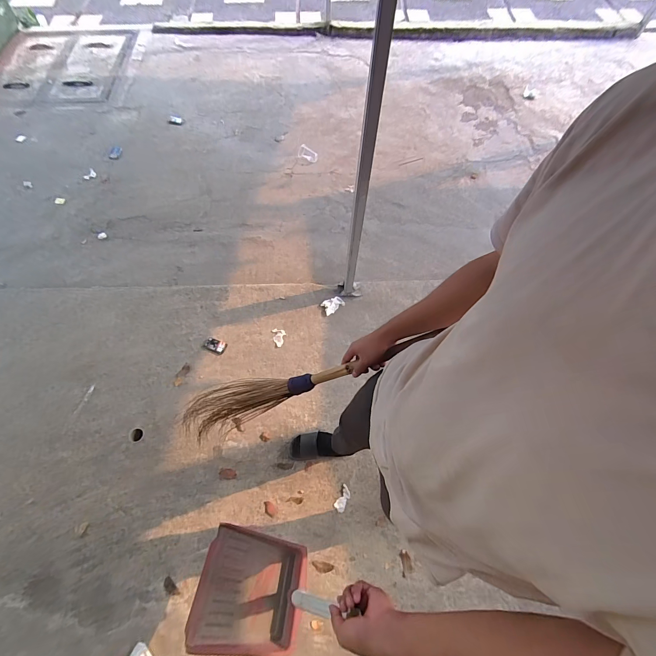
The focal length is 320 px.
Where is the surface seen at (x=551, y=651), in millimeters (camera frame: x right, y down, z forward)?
(219, 316, 313)

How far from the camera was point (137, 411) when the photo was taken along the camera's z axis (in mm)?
1405

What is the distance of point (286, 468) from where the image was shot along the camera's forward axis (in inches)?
52.42

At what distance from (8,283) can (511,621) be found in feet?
7.86

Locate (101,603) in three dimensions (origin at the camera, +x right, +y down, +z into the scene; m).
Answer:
(-0.791, 0.963, 1.120)

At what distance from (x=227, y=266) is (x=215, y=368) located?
2.031 feet

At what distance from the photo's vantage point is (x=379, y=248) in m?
1.91

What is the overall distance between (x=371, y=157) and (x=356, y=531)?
1367 millimetres

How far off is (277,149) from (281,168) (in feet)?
0.54

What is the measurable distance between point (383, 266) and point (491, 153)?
56.02 inches

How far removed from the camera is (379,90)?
2.925ft

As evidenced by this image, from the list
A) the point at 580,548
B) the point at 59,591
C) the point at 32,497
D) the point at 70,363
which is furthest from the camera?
the point at 70,363

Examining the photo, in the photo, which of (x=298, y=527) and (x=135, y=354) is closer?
(x=298, y=527)

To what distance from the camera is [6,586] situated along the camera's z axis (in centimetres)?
113.5

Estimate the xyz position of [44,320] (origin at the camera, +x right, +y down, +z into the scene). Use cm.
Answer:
(-140.0, -3.8, 158.2)

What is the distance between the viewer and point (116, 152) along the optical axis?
7.143 ft

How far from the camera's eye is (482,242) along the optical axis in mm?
1948

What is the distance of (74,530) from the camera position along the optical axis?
121.0cm

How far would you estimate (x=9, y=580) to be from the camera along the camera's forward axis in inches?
44.96

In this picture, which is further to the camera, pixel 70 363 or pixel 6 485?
pixel 70 363

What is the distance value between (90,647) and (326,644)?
78.9 cm

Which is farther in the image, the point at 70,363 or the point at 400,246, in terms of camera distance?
the point at 400,246

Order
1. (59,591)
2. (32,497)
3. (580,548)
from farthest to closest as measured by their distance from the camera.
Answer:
1. (32,497)
2. (59,591)
3. (580,548)
